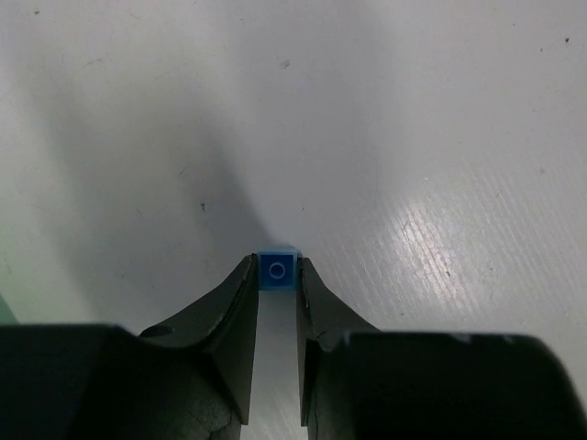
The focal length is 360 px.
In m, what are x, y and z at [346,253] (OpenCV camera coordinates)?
(0.023, 0.013, 0.153)

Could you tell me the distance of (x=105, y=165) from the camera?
0.497 ft

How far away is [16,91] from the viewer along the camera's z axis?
0.150m

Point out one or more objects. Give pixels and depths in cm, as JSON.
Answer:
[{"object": "white table", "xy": [440, 138], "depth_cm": 14.9}, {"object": "small blue brick", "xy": [277, 269], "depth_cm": 12.7}]

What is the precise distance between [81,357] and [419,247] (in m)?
0.140

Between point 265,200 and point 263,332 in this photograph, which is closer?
point 263,332

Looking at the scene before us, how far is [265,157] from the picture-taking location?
15.0 centimetres

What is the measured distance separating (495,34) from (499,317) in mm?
119

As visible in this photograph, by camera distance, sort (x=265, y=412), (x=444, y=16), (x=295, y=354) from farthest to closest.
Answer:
(x=444, y=16)
(x=265, y=412)
(x=295, y=354)

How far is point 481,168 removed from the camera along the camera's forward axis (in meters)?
0.149

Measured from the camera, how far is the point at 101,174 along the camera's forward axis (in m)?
0.152

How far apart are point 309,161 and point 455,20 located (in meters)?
0.083

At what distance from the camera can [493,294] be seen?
0.153 meters

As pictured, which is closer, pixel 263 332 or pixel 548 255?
pixel 263 332

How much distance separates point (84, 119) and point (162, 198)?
4.7 centimetres

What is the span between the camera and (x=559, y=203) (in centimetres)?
15.0

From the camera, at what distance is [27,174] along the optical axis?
0.499ft

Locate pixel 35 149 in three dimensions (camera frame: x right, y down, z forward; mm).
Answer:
(-110, -31, 151)
